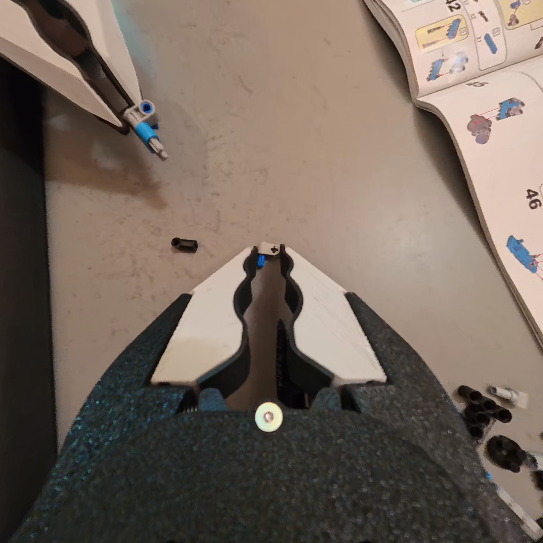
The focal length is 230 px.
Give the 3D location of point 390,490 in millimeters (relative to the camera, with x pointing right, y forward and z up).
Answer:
(22, 41, -40)

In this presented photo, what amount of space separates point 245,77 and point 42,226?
0.623 ft

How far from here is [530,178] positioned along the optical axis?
14.0cm

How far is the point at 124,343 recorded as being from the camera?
154 mm

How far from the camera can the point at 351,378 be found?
6.3 cm

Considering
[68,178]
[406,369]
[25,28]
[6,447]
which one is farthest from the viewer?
[68,178]

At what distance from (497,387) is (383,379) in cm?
12.7

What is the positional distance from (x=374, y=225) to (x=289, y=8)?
0.19 meters

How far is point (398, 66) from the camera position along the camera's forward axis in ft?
0.55

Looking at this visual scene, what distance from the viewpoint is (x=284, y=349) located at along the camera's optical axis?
5.72 inches

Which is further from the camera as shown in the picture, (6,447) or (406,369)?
(6,447)

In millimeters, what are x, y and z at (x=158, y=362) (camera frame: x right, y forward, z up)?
(-33, 68, -27)

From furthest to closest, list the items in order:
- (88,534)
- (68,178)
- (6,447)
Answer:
(68,178), (6,447), (88,534)

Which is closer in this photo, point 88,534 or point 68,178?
point 88,534

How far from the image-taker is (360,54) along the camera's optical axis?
17.3cm

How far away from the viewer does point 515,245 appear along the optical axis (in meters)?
0.14

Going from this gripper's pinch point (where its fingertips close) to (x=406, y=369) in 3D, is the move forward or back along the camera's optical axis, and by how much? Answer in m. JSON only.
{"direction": "back", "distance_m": 0.087}

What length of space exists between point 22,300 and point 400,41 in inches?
12.21

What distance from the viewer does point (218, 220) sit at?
0.16 metres

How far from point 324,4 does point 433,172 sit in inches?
6.40

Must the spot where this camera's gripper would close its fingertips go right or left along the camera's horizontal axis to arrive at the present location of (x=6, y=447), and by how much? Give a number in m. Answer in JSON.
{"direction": "left", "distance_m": 0.153}

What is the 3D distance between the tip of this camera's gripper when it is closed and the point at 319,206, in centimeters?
4.6

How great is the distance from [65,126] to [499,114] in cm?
31.1

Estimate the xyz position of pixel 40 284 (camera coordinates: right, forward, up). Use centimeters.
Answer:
(-16.0, 15.8, -0.9)

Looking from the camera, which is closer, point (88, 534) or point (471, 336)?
point (88, 534)

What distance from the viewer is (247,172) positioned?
166 mm

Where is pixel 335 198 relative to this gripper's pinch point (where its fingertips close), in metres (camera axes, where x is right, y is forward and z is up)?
(0.045, 0.006, 0.036)
